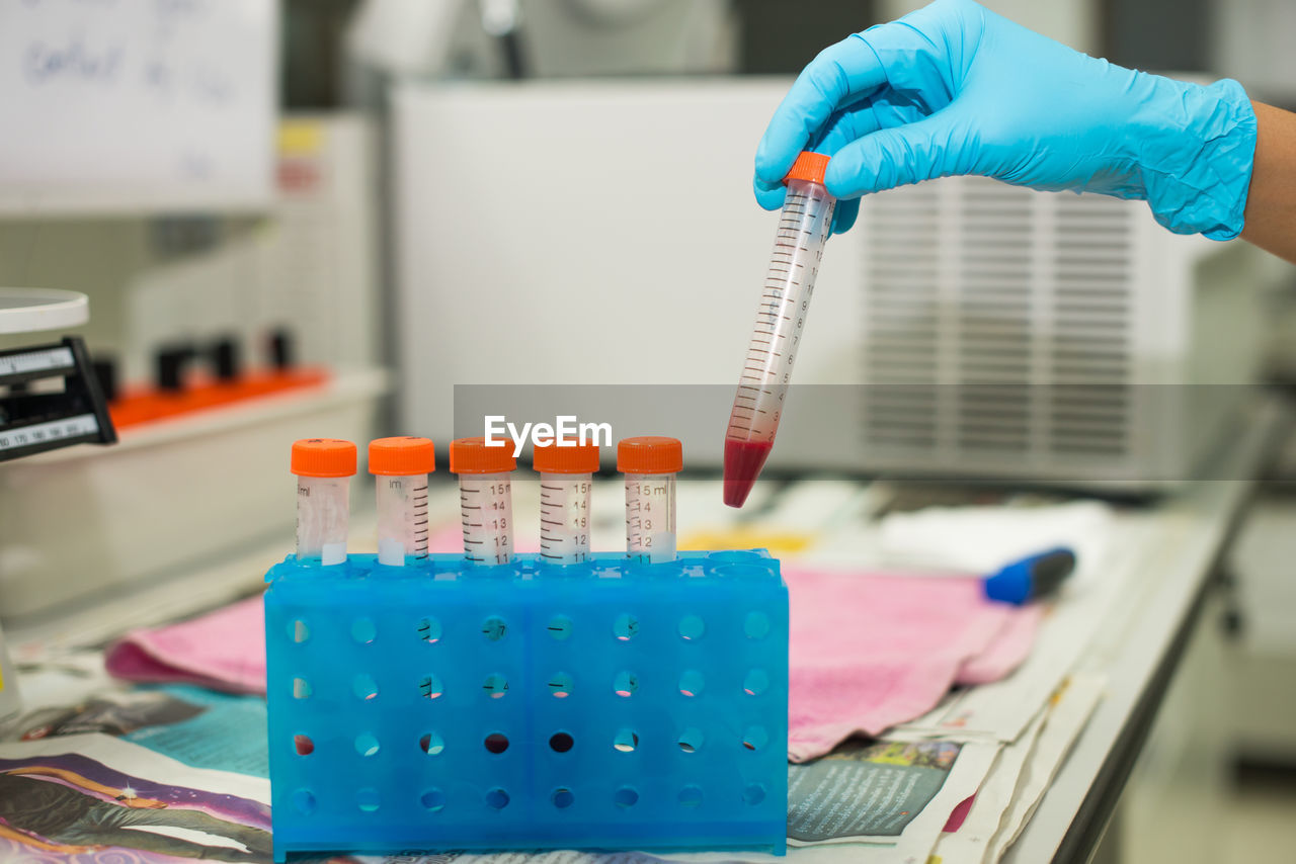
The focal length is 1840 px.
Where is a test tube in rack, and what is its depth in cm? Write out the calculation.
Position in the image: (651, 495)
Edge pixels: (649, 435), (651, 563)
Size in pixels = √((651 - 649)² + (563 - 435)²) = 128 px
Physical size ≈ 4.2 cm
Distance from the camera = focal length × physical size / size in pixels = 1840 × 4.2 / 128 = 60.4 cm
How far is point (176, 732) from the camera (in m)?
0.685
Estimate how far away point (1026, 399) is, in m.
0.987
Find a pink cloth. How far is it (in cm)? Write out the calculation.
Position in the image: (832, 651)
Edge pixels: (106, 664), (1027, 651)
Size in pixels = √((1027 - 106)² + (664 - 651)²) = 921 px
Physical size ≈ 37.8 cm
Distance from the camera = focal length × physical size / size in pixels = 1840 × 37.8 / 921 = 75.5 cm
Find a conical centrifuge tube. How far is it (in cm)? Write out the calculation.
Position in the image: (777, 326)
Edge pixels: (732, 504), (820, 155)
Size in pixels = √((820 - 732)² + (504 - 155)²) = 360 px
Physical size ≈ 12.3 cm
Distance from the camera = focal length × physical size / size in pixels = 1840 × 12.3 / 360 = 62.9 cm
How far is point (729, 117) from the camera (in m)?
1.016
